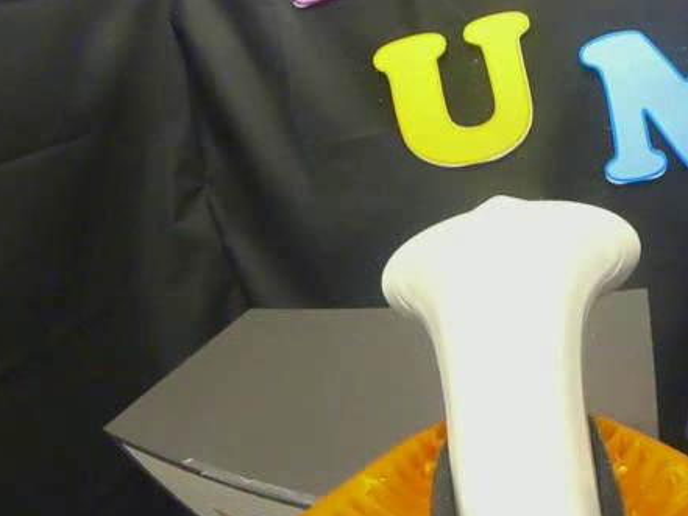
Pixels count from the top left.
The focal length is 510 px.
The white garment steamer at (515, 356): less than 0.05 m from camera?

No.

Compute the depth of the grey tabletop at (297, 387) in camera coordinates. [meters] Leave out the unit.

0.482

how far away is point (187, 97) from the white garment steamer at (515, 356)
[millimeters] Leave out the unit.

1120

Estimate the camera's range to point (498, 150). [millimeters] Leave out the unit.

913

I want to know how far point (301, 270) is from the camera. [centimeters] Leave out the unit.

115.4

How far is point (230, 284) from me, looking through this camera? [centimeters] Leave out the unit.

115.4

